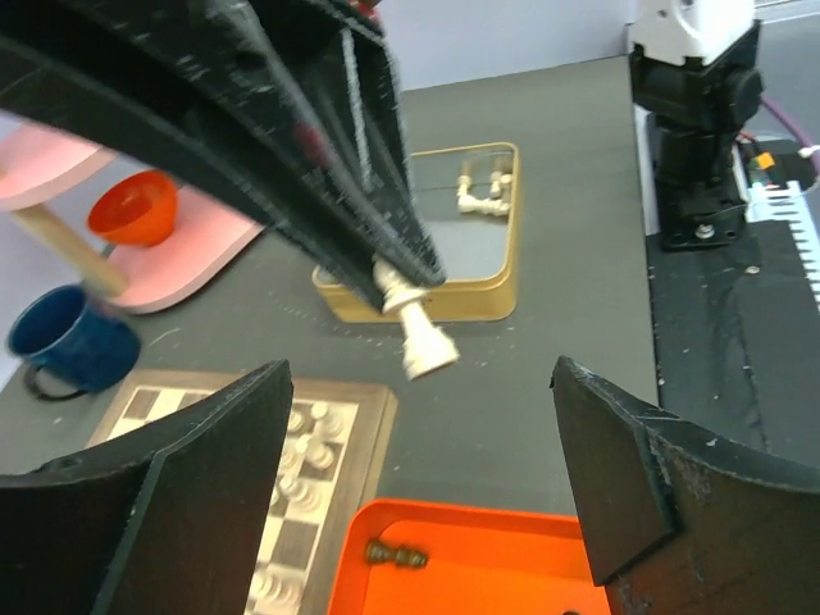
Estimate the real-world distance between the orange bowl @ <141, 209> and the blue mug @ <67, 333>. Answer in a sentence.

In the real scene, the orange bowl @ <141, 209> and the blue mug @ <67, 333> are separated by 20.9 cm, point to point.

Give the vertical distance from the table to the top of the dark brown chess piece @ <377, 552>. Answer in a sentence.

Measured up from the table, the highest point of the dark brown chess piece @ <377, 552> is at 1.9 cm.

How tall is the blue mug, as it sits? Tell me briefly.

The blue mug stands 8.5 cm high.

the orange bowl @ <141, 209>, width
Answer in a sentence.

The span of the orange bowl @ <141, 209> from edge to edge is 10.0 cm.

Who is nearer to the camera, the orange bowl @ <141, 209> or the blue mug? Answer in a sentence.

Between the orange bowl @ <141, 209> and the blue mug, the one closer to the camera is the blue mug.

